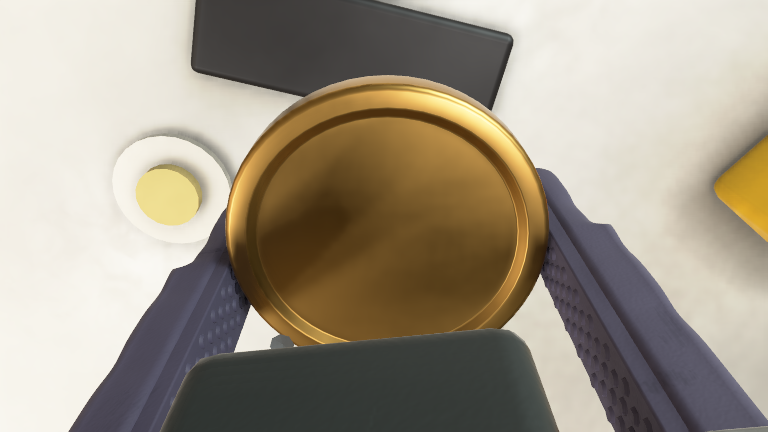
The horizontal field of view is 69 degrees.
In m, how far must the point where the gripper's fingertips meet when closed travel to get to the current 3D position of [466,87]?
0.22

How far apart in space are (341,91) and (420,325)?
6.2cm

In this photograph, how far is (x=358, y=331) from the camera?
0.14 meters

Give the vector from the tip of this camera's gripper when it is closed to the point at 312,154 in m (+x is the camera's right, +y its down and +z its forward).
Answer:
(-0.017, -0.011, -0.049)

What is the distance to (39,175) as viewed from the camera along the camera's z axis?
402mm

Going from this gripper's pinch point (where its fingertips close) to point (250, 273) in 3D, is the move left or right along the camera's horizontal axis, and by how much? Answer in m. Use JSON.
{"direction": "left", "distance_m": 0.033}

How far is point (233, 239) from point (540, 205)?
0.07 m

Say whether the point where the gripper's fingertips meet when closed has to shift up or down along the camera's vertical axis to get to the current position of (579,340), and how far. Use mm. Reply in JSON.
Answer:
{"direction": "down", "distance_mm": 27}

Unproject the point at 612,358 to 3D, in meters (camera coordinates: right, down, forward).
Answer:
(0.039, 0.024, 0.094)

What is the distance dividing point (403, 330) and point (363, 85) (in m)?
0.06

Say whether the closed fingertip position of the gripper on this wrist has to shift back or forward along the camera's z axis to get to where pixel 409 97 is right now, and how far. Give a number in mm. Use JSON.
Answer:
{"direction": "back", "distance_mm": 56}

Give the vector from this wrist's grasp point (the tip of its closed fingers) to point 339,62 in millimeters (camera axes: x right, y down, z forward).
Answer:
(-30, -96, 186)

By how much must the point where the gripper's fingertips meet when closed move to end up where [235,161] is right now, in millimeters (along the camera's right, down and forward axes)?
(-108, -37, 229)

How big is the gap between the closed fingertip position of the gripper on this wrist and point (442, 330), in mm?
44

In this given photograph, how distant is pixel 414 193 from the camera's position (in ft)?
0.41

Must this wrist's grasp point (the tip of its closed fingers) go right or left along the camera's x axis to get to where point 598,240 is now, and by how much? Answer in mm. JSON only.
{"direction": "right", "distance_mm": 45}

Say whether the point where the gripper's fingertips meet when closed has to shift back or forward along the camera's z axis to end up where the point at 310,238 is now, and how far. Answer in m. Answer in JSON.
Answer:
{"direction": "back", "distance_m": 0.040}

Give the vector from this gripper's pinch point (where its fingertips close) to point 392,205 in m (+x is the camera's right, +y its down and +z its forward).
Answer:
(0.000, 0.000, -0.044)

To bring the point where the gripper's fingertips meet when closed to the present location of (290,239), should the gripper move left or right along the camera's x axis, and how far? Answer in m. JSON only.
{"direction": "left", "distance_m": 0.023}

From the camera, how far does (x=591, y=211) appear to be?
41.5 centimetres
